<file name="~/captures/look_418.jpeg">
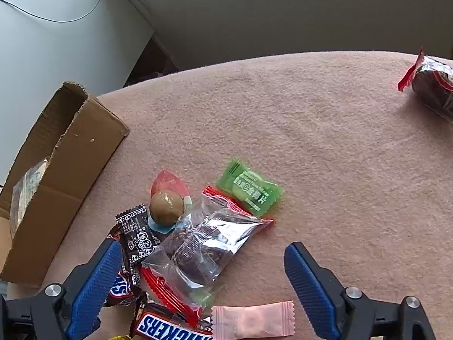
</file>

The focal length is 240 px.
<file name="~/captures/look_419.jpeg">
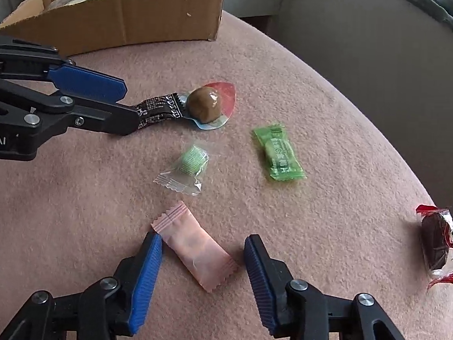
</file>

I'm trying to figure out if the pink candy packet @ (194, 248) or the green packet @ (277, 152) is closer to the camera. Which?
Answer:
the pink candy packet
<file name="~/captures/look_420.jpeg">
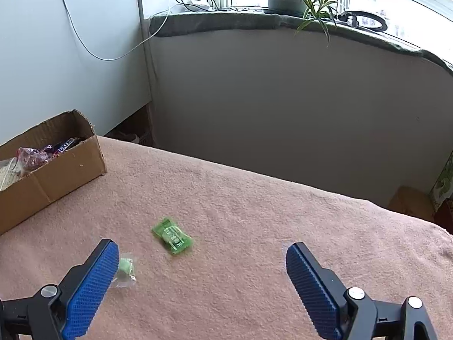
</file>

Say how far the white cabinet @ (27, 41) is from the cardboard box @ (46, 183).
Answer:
37.5 cm
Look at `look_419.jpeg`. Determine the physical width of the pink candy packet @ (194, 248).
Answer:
2.1 cm
